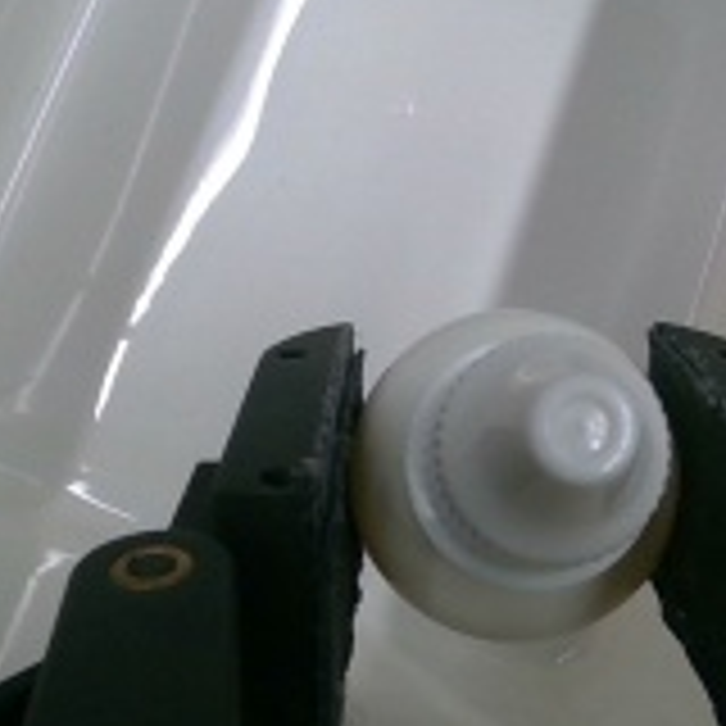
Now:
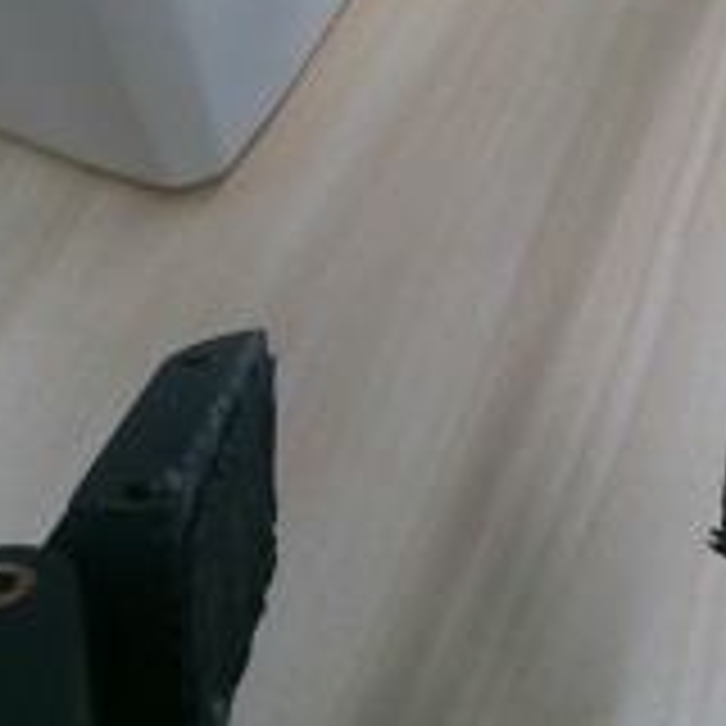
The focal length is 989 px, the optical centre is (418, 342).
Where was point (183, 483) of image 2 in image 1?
on the gripper
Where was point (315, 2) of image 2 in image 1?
hidden
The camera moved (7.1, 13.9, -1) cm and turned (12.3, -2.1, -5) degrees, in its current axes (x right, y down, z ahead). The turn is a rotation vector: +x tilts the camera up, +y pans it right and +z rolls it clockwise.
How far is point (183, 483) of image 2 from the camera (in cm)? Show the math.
Match in image 1: it moves with the camera, so can't triangulate
Depth ≈ 7.6 cm
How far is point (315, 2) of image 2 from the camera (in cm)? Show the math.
Match in image 1: hidden, so can't triangulate
Depth ≈ 18.6 cm
